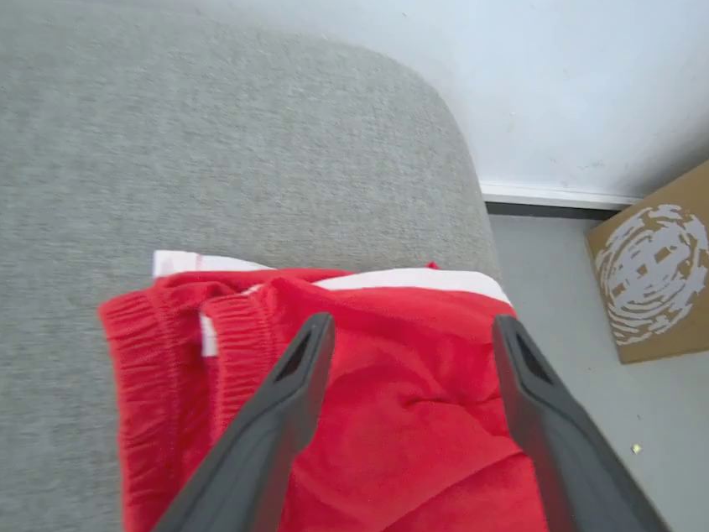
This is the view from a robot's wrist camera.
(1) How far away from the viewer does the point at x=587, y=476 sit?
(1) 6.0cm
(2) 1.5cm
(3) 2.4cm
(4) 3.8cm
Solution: 1
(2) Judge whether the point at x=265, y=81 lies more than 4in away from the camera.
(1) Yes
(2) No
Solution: 1
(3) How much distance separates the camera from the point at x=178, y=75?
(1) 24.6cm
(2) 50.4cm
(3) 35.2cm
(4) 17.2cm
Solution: 1
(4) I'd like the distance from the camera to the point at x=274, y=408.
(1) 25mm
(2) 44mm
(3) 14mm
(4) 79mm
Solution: 4
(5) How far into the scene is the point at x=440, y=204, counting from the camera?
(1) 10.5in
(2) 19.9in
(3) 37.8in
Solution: 1
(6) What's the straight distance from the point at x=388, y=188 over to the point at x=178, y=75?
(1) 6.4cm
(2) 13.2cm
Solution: 2
